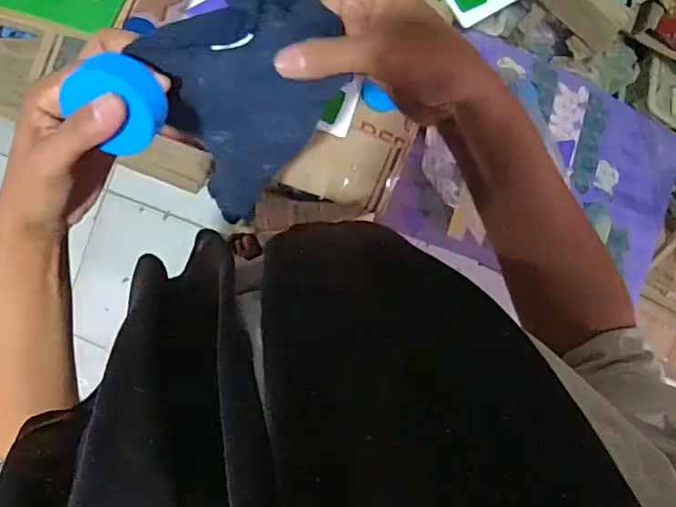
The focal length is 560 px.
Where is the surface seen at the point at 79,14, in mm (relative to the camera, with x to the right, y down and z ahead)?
(-214, -222, 431)

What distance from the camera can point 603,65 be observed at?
1.02 metres

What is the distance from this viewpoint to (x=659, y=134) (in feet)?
3.33

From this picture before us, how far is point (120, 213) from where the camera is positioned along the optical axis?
4.610 feet

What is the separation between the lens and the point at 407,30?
27.8 centimetres

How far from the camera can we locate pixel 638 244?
1088 millimetres

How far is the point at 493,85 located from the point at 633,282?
1.00 m

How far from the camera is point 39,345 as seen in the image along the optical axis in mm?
312

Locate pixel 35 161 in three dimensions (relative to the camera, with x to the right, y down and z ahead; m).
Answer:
(-0.152, -0.051, 0.255)

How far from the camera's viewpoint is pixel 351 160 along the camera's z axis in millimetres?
728

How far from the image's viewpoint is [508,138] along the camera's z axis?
1.008 ft

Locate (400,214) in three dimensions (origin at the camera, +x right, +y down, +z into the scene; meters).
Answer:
(0.116, -0.071, 1.027)

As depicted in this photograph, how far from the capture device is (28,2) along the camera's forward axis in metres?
0.42
